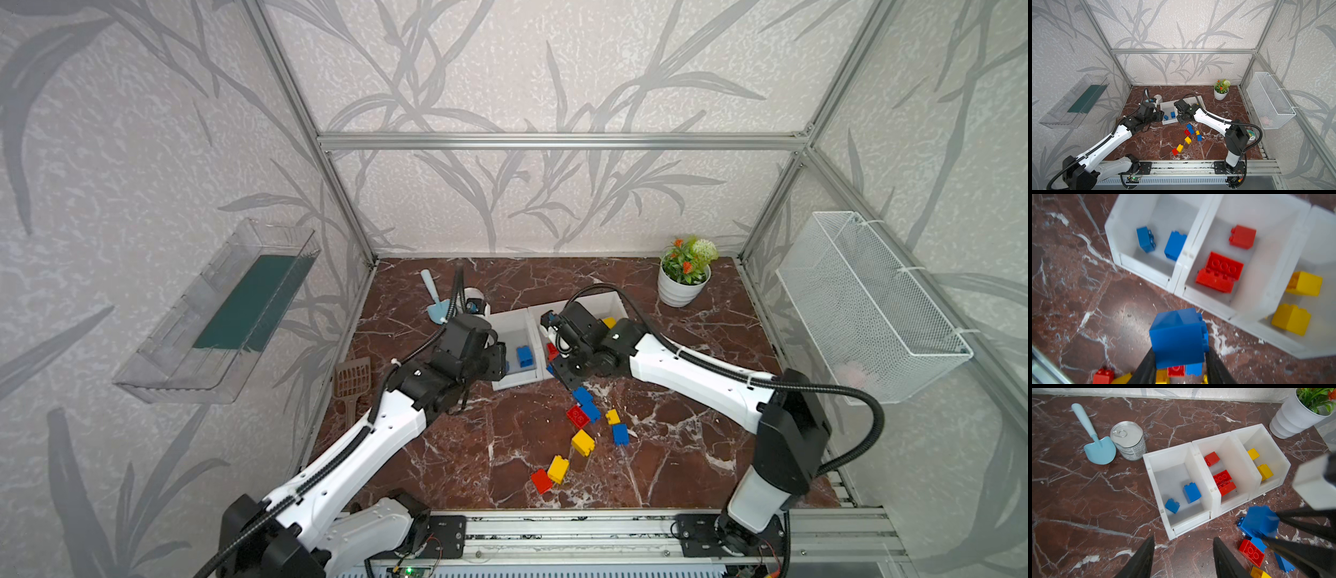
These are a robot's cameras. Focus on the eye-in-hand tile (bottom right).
Measured sideways from the fingers, the position of the containers located at (1213, 493) is 7 centimetres right.
The containers located at (1213, 493) lies at roughly 23 centimetres from the camera.
